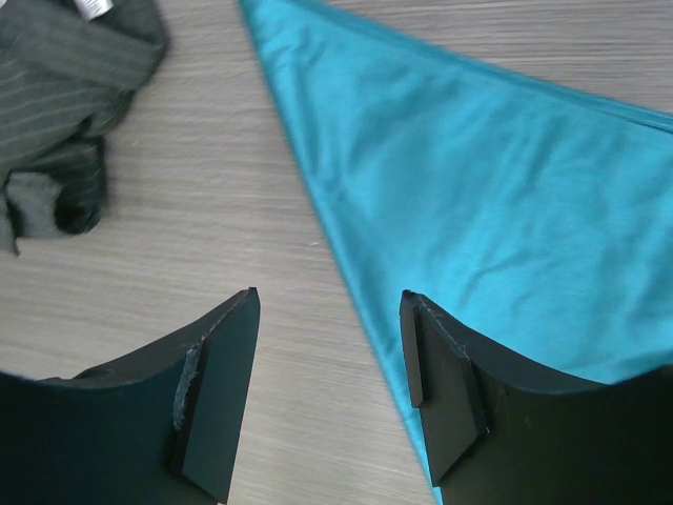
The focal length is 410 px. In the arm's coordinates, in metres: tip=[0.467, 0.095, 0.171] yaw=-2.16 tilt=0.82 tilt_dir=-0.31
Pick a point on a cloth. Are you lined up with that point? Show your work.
Cloth: pixel (477, 186)
Where the gripper would land if it went straight down: (393, 258)
Offset right in the picture ≈ 0.054 m
Offset up in the picture ≈ 0.049 m
Picture right, in the arm's axes = (cos(yaw), sin(yaw)) = (cos(-2.16), sin(-2.16)) = (-0.556, -0.831)
Picture up, in the arm's axes = (-sin(yaw), cos(yaw)) = (0.831, -0.556)
Move = offset right × picture right + offset up × picture up = 0.054 × (-0.556, -0.831) + 0.049 × (0.831, -0.556) = (0.011, -0.072) m
New position = tip + move = (0.467, 0.095) + (0.011, -0.072) = (0.478, 0.023) m
Distance to move = √(0.011² + (-0.072)²) = 0.073 m
Lined up (within 0.02 m)? 0.073 ≥ 0.02, so no
